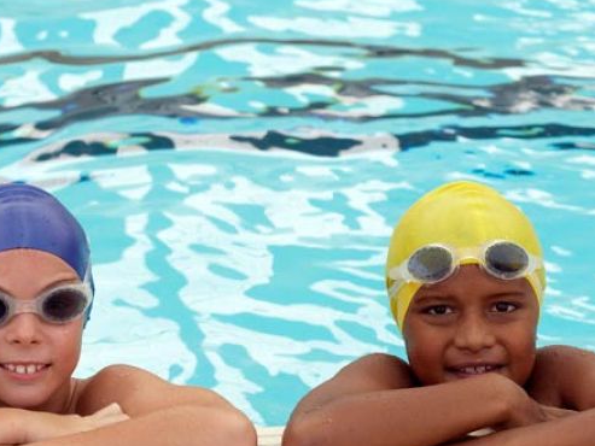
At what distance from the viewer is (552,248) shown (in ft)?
20.1

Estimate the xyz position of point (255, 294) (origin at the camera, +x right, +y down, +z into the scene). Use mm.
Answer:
(-157, 268, 5727)

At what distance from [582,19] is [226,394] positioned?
13.8ft

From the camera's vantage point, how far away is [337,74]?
7.71m

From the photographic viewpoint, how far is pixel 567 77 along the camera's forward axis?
25.2 ft

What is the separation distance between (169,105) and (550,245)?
2.12m

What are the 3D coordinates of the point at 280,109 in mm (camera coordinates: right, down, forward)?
(-80, -541, 7296)

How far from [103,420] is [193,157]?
3.59 metres

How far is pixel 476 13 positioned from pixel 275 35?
3.91 ft

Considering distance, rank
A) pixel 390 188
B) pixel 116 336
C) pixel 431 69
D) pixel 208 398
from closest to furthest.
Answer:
pixel 208 398 < pixel 116 336 < pixel 390 188 < pixel 431 69

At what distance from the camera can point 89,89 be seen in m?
7.55

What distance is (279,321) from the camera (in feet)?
18.2

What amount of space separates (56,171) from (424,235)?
320 centimetres

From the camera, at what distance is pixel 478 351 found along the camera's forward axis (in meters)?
3.56

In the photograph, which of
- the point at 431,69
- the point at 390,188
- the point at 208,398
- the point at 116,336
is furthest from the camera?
the point at 431,69

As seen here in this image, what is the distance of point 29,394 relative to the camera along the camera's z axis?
3.38 m

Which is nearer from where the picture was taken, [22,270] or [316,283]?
[22,270]

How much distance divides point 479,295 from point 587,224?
9.14 feet

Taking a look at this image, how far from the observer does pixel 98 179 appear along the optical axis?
21.6 feet

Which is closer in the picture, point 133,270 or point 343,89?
point 133,270

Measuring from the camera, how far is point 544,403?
375cm

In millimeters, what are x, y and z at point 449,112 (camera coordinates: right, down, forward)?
(713, -518, 7243)

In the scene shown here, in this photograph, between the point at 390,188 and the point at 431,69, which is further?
the point at 431,69
